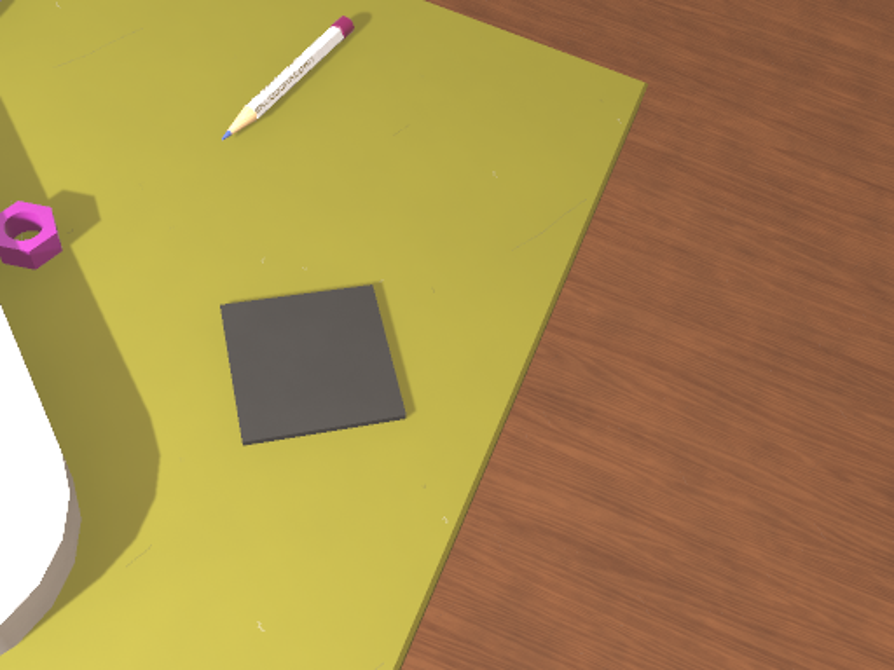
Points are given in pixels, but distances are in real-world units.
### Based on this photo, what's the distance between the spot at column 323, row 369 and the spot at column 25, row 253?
~0.14m

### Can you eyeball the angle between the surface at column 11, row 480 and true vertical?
~90 deg

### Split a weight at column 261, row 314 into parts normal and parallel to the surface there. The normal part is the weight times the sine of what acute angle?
~90 deg

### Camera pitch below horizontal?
~56 deg

